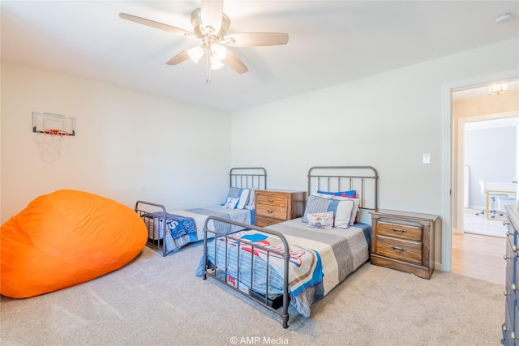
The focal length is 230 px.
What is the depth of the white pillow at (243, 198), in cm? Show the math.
Edge pixels: (247, 188), (240, 209)
Real span ~ 41.2 cm
Span in pixels = sqrt((247 - 240)**2 + (209 - 188)**2) = 22 px
Depth = focal length * real span / span in pixels = 230 * 41.2 / 22 = 430.7 cm
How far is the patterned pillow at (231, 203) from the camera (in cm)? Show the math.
Edge pixels: (223, 207), (239, 198)
Real span ~ 34.2 cm
Span in pixels = sqrt((239 - 223)**2 + (207 - 198)**2) = 18 px
Depth = focal length * real span / span in pixels = 230 * 34.2 / 18 = 437.0 cm
